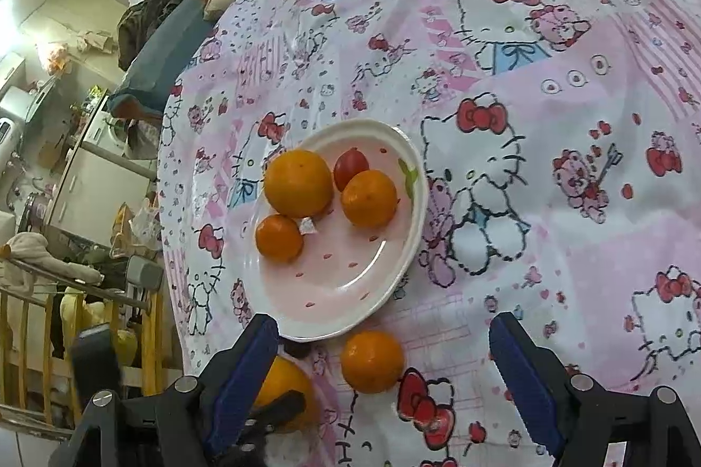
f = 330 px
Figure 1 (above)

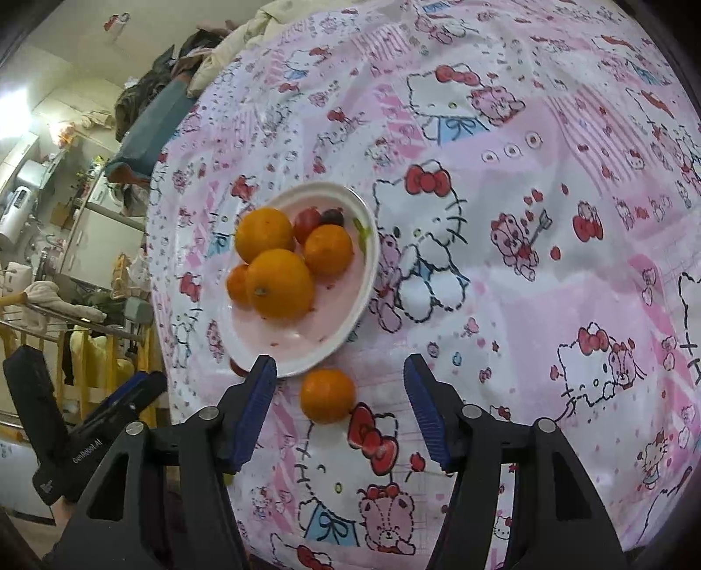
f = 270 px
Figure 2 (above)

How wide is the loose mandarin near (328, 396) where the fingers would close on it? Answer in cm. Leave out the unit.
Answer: 4
